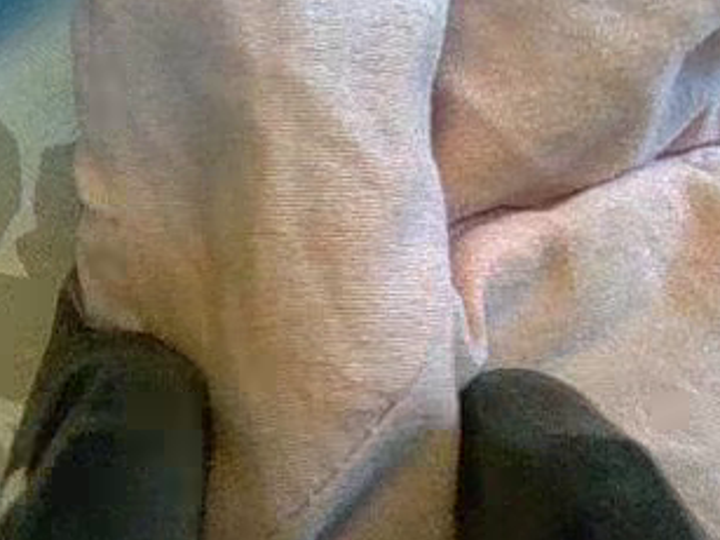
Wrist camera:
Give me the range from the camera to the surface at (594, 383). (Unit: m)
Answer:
0.109 m
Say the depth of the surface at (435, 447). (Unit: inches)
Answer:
3.6 in
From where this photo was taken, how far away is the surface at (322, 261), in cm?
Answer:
8.6 cm
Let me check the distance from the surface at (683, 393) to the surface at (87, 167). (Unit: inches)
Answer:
2.9 in
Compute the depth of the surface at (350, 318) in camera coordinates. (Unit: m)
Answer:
0.086 m
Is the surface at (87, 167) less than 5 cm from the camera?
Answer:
no
